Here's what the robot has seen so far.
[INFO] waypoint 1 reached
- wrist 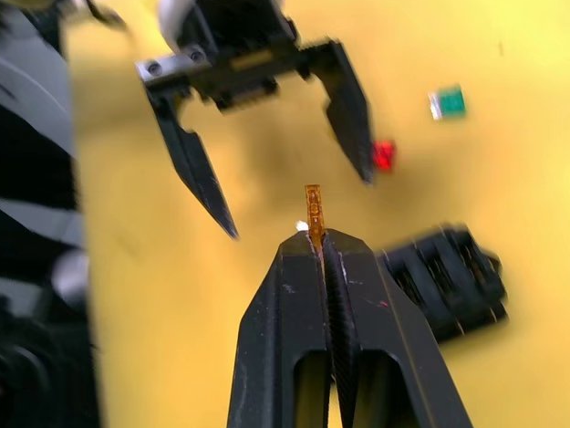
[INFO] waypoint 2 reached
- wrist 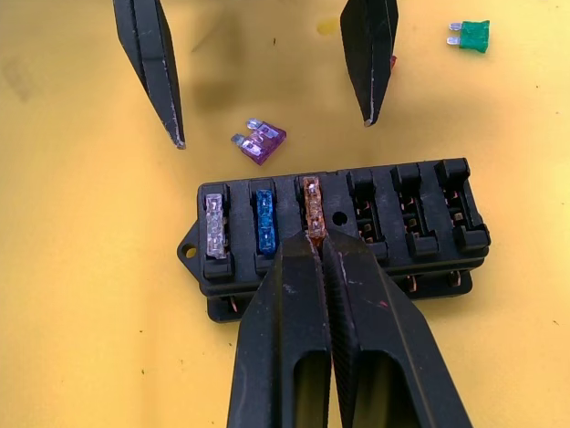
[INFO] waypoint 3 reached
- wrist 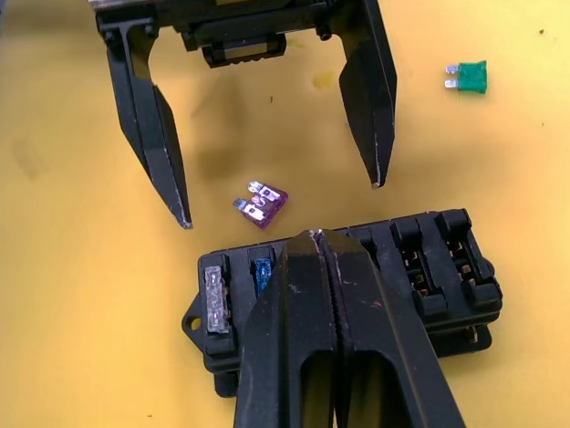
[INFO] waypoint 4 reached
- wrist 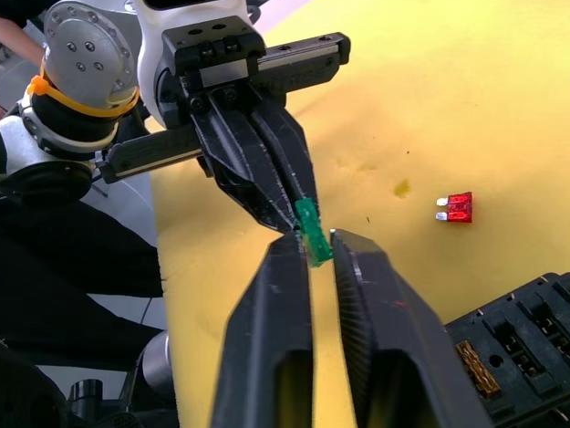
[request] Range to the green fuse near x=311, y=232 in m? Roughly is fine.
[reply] 0.10
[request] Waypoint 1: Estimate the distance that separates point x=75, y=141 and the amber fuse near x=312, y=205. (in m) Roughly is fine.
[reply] 0.26
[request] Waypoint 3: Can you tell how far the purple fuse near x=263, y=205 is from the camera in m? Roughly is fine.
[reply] 0.15
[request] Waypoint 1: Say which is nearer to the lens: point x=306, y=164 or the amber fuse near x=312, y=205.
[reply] amber fuse near x=312, y=205
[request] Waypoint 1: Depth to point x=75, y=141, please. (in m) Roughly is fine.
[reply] 0.29
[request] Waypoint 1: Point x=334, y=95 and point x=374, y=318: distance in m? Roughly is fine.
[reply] 0.14
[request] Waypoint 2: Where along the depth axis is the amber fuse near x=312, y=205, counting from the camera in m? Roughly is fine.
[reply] 0.11
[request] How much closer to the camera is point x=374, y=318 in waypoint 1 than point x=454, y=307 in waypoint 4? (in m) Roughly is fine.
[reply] 0.11
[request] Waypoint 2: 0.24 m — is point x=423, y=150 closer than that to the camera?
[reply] yes
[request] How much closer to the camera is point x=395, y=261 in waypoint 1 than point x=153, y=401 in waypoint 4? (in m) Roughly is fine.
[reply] 0.20
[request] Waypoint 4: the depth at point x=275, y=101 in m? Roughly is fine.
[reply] 0.15
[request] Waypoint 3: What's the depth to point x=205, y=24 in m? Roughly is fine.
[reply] 0.14
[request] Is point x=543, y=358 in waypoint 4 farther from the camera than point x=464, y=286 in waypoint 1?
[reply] no
